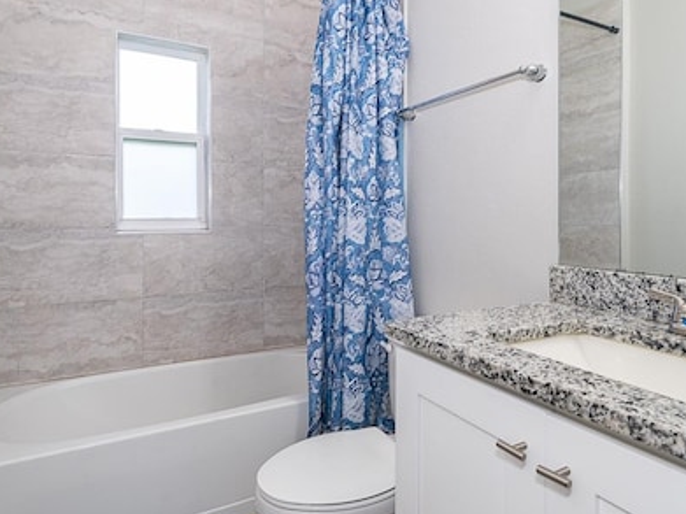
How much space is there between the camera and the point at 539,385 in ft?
2.13

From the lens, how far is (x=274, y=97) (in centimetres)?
244

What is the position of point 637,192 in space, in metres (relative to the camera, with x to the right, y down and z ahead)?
(0.70, -0.16, 1.05)

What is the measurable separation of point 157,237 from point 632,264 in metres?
1.98

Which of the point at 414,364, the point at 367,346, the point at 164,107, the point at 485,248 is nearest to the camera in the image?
the point at 414,364

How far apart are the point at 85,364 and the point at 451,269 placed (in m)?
1.72

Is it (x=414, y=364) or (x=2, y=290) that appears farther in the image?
(x=2, y=290)

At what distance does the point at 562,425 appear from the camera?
0.64m

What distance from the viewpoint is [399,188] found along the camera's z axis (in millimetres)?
1711

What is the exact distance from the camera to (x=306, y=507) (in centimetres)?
120

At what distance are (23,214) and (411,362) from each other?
1.87 meters

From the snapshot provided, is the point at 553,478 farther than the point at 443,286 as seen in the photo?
No

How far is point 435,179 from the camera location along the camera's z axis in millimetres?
1641

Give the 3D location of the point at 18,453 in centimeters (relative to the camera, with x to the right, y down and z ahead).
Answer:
(-101, 60, 144)

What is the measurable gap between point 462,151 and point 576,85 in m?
0.43

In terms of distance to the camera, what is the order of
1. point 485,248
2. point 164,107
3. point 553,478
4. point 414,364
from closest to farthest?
point 553,478 < point 414,364 < point 485,248 < point 164,107

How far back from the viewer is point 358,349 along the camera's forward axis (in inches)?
67.5

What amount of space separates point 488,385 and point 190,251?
1.86 m

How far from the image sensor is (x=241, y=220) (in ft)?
7.89

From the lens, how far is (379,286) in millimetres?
1720

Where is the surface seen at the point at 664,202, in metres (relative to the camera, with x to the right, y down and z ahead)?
(0.73, -0.13, 1.00)

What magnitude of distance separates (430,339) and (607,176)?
653mm

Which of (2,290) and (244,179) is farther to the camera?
(244,179)
